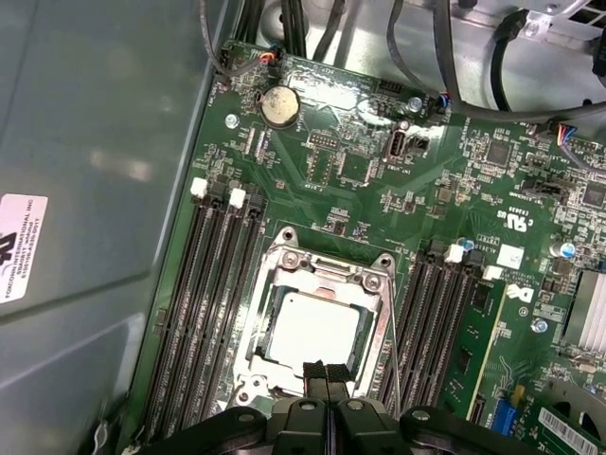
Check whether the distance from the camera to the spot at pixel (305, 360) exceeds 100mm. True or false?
True
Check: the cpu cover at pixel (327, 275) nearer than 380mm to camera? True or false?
True
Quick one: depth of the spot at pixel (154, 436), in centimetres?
20.7cm
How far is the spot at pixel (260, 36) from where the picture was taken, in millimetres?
221mm
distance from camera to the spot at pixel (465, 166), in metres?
0.206m
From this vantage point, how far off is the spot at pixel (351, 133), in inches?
8.1in
